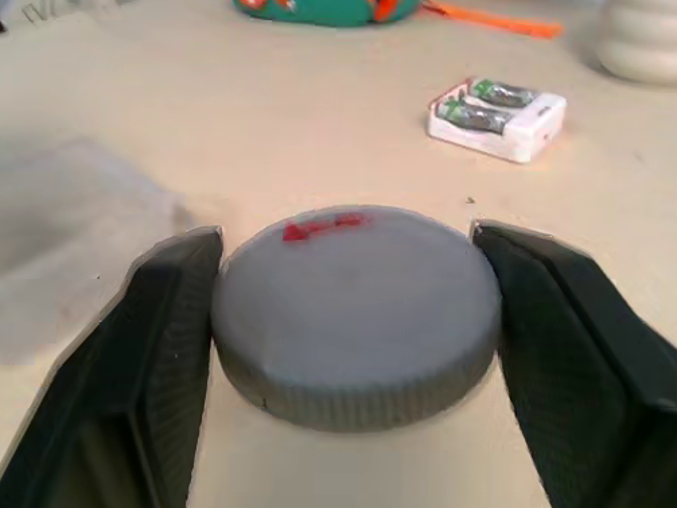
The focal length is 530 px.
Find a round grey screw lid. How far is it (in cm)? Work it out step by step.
Pixel: (355, 310)
Edge pixels: (211, 319), (500, 319)
Span in the image = 500 - 211 = 289 px
Real span ≈ 4.5 cm
Distance from the camera = focal length × real span / span in the image = 530 × 4.5 / 289 = 8.3 cm
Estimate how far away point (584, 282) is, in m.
0.071
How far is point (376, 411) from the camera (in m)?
0.071
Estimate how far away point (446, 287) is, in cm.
8.4
